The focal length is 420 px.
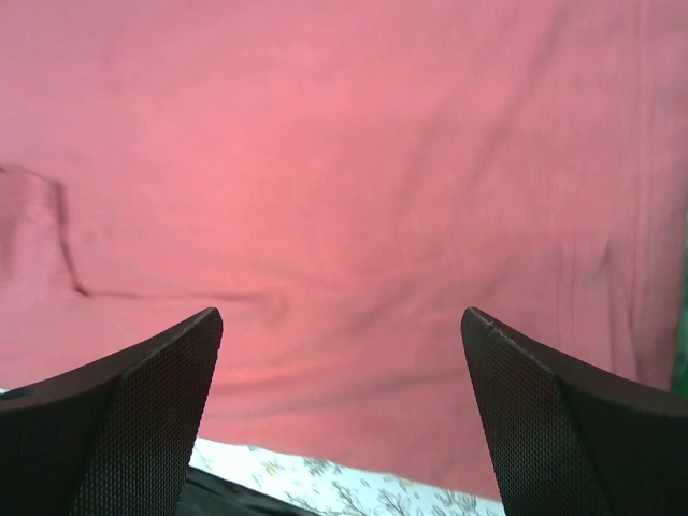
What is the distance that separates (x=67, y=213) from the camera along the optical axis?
1.125 feet

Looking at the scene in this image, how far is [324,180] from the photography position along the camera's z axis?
9.82 inches

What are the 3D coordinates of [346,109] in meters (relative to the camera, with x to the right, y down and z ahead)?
(0.001, -0.087, 0.239)

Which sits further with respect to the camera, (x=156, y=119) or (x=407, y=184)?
(x=156, y=119)

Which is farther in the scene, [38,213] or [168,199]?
[38,213]

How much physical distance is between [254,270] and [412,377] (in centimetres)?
12.0

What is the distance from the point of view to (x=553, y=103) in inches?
7.81

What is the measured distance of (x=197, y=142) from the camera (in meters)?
0.283

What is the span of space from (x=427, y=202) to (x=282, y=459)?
0.195m

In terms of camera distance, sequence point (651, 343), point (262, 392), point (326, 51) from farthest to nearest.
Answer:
point (262, 392)
point (326, 51)
point (651, 343)

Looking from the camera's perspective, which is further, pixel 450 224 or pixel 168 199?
pixel 168 199

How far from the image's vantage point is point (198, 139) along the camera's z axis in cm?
28.2

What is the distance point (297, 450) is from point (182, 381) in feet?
0.625

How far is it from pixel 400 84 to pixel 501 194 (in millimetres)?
80

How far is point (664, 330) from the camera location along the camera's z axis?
19.1 centimetres

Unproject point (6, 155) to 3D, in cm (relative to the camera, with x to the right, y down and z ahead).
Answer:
(-29.6, -9.4, 36.6)

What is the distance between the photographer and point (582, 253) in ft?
0.658

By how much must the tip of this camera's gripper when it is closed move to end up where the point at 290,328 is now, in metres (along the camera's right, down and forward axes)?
(-0.033, 0.023, 0.121)

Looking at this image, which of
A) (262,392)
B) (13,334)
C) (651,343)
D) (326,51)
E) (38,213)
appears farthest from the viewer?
(13,334)

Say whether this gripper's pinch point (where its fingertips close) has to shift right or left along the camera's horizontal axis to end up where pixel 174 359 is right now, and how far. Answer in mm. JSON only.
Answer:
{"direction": "left", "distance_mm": 42}

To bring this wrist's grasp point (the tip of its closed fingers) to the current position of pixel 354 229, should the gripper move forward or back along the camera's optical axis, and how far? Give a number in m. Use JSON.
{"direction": "forward", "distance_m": 0.096}

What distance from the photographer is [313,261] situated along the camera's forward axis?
0.847 ft

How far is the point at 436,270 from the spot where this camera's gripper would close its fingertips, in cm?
9.6

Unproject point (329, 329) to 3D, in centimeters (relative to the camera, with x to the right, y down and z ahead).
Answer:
(-0.9, 4.1, 25.9)

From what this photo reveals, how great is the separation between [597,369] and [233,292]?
0.762ft

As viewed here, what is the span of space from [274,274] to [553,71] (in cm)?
18.8

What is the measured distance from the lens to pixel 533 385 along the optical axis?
9.2 cm
